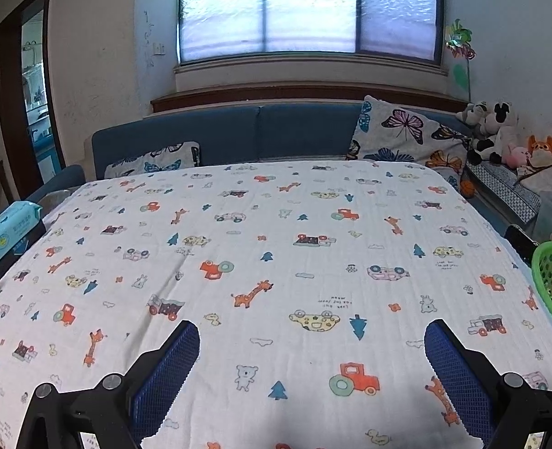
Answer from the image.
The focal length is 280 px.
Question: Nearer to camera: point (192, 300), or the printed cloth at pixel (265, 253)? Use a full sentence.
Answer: Comparing how far point (192, 300) and the printed cloth at pixel (265, 253) are from the camera, the nearer is point (192, 300).

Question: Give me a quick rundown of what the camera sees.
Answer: A room with a large white cloth printed with animals, trees and vehicles spread in front of a blue sofa, with cushions and plush toys near the back, a window behind, and two gripper fingers in the foreground.

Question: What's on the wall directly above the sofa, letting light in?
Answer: a window

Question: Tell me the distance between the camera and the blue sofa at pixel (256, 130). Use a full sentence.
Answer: The scene depth at the blue sofa at pixel (256, 130) is 133.2 centimeters.

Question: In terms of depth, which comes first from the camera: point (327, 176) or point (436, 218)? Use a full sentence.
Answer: In the comparison between point (327, 176) and point (436, 218), the closer to the camera is point (436, 218).

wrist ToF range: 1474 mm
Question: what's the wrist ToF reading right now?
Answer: 1474 mm

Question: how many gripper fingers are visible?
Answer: two

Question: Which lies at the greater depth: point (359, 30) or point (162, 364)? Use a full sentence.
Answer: Depth comparison of point (359, 30) and point (162, 364): the farther is point (359, 30).

